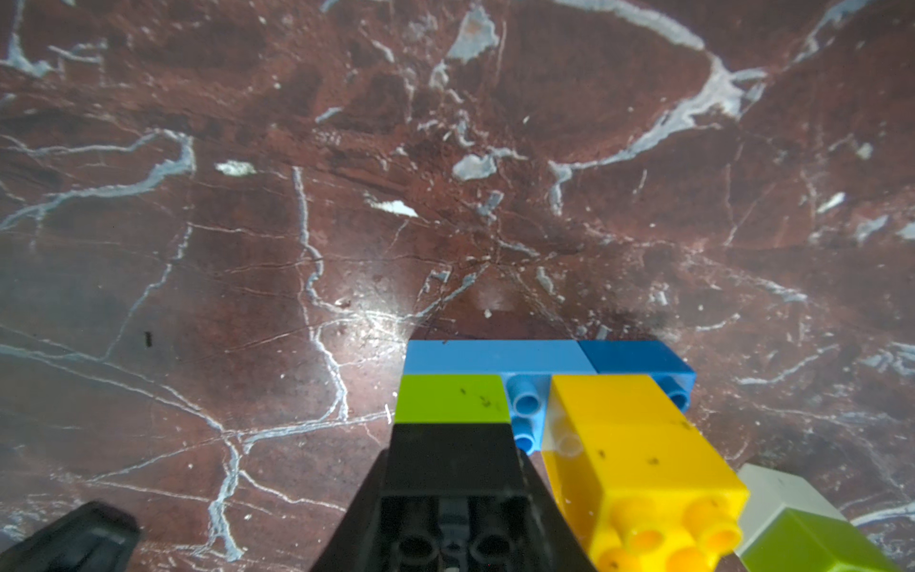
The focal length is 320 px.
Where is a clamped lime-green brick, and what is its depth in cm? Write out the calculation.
Position in the image: (433, 398)
Edges: (398, 398), (506, 398)
Apparent span = 506 − 398 = 108 px
Physical span ≈ 3.1 cm
Depth = focal length × physical span ÷ apparent span = 320 × 3.1 ÷ 108 = 9.2 cm
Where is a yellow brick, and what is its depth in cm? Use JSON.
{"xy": [649, 495], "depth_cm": 6.9}
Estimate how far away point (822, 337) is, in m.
0.123
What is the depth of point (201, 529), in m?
0.156
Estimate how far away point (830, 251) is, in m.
0.111
